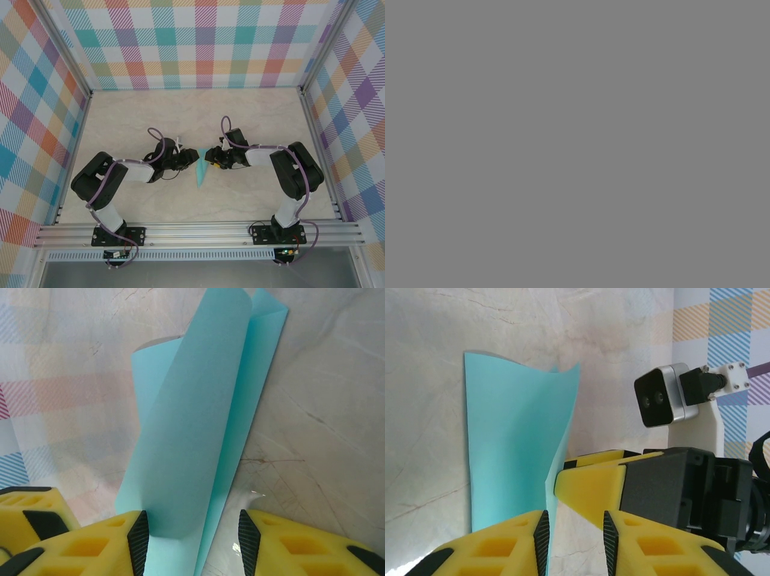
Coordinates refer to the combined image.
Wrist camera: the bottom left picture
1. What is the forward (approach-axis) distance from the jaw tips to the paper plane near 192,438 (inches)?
Still 0.2 inches.
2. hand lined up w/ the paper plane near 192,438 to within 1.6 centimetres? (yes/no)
no
